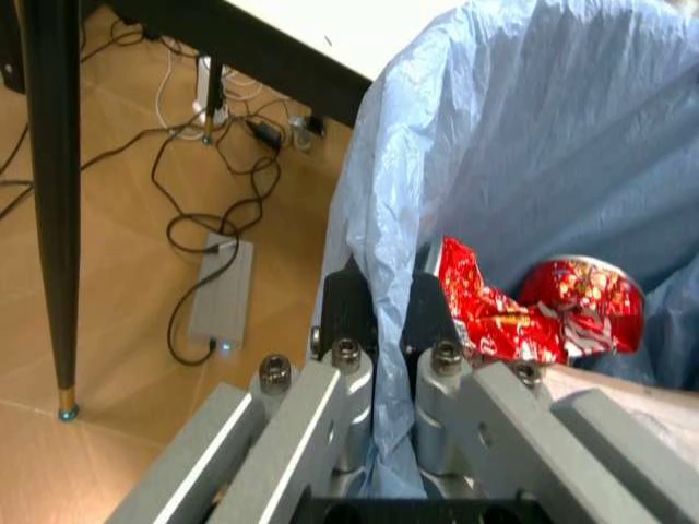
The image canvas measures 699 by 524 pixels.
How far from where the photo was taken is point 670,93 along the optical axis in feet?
0.484

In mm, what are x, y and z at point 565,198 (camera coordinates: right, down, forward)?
(110, -26, 177)

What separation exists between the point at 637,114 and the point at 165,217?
1104 mm

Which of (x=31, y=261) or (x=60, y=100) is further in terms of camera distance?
(x=31, y=261)

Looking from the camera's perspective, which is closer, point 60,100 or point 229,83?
point 60,100

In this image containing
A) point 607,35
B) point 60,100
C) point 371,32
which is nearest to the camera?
point 607,35

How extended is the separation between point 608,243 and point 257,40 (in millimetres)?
241

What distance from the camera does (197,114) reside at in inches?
49.51

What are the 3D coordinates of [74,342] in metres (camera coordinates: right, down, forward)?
(-0.479, 0.100, 0.618)

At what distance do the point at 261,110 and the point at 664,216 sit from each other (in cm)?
140.8

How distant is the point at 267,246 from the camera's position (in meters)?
1.123

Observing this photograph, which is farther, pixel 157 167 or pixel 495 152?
pixel 157 167

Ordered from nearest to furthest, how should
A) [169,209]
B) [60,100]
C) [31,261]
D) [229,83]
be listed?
[60,100], [31,261], [169,209], [229,83]

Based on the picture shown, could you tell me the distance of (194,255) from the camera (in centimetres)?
101.4

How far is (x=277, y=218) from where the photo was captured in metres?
1.190

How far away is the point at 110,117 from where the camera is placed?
1.130 m

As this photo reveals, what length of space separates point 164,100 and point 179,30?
1.149 metres

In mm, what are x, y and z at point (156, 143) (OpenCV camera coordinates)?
(-622, -300, 1149)

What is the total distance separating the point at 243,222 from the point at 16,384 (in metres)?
0.607

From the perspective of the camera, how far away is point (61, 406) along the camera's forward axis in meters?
0.720

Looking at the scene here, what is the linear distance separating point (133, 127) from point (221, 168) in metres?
0.289

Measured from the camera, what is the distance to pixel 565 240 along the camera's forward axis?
0.611 feet

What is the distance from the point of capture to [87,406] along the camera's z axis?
0.760 metres
